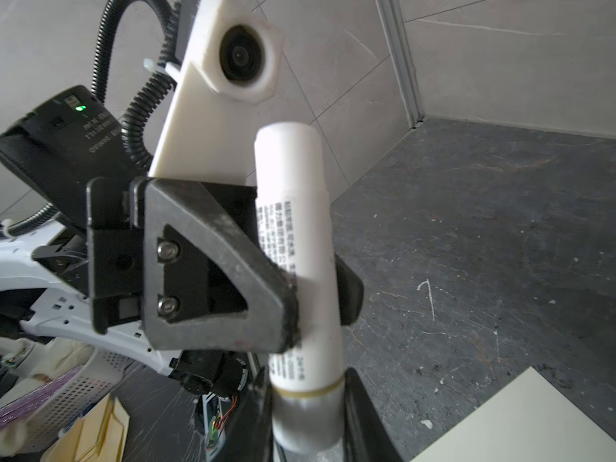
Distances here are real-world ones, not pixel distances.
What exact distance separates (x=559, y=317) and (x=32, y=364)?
1453 millimetres

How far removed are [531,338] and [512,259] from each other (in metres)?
0.11

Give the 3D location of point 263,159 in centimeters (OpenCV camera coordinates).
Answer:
(-1.4, -2.0, 8.0)

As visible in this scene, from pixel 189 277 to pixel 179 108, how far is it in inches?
2.76

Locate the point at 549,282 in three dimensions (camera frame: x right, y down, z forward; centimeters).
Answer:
(32.4, 6.5, 34.5)

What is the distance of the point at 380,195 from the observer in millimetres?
634

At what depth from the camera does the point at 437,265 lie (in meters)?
0.44

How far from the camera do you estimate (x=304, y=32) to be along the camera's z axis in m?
0.60

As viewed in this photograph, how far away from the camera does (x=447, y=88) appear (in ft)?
2.16

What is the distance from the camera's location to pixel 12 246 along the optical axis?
0.802 ft

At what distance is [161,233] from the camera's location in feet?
0.33

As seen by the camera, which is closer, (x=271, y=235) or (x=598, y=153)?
(x=271, y=235)

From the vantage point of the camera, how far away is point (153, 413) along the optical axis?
22.05 inches

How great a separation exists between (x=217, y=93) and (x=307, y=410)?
0.12 metres

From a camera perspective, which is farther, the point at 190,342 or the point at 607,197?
the point at 607,197

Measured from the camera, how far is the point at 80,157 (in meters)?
0.15
